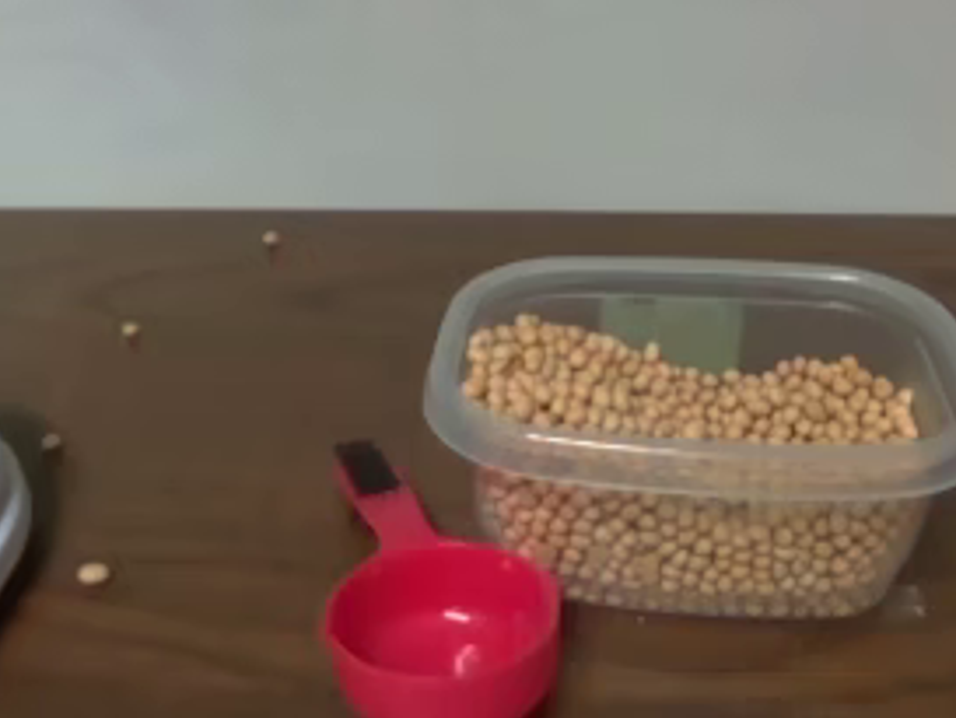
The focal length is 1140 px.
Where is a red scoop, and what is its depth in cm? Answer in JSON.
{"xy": [442, 625], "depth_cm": 33.4}
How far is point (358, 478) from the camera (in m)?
0.39
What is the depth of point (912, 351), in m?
0.36
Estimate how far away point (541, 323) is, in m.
0.39
